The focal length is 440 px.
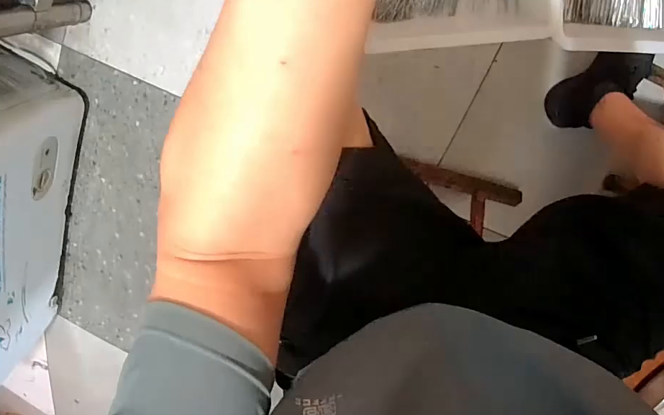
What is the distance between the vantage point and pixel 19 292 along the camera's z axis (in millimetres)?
773

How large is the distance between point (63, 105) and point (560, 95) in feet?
2.97

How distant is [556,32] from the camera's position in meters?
0.55

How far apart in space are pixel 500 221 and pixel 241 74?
710mm

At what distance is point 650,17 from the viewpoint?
59.6cm

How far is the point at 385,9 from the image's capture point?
2.172ft

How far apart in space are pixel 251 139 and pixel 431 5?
1.941 ft

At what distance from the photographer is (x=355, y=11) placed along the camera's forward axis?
15.9 centimetres

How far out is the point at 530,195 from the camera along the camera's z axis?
0.79 m

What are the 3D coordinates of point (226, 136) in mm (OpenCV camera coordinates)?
(-46, -30, 187)

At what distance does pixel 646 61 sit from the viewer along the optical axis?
62.3 centimetres

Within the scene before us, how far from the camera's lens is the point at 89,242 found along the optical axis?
3.126ft

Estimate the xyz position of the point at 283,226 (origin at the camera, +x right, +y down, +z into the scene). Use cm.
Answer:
(-2.6, 1.1, 23.9)

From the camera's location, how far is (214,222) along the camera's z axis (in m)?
0.21

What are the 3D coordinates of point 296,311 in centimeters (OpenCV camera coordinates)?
(-3.0, 9.0, 37.4)
